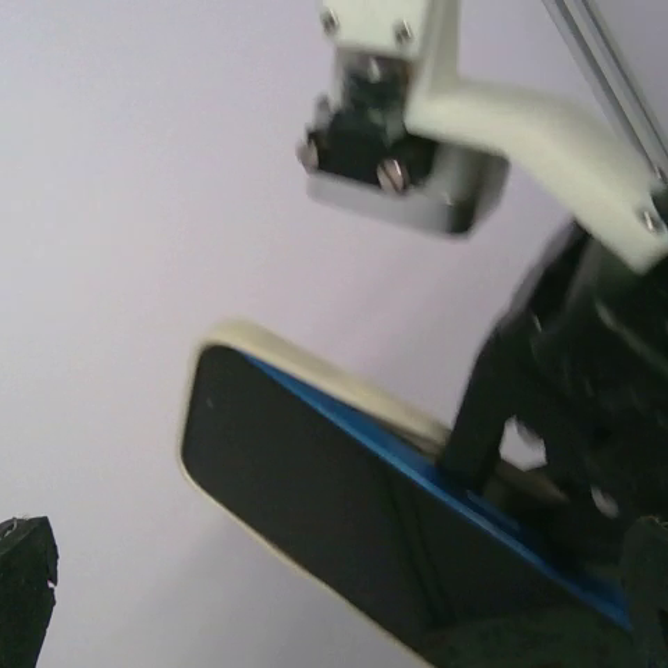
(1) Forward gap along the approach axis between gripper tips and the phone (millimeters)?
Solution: 69 mm or so.
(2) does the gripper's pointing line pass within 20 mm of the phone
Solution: No.
